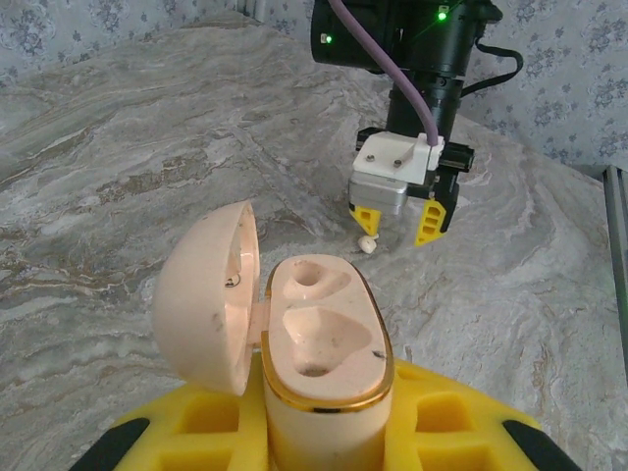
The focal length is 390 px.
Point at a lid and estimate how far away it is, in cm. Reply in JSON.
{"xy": [208, 285], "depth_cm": 6.1}
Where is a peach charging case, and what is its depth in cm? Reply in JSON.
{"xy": [317, 329], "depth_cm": 6.8}
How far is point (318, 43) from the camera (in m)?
0.292
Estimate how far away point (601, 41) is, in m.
0.544
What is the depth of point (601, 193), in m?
0.580
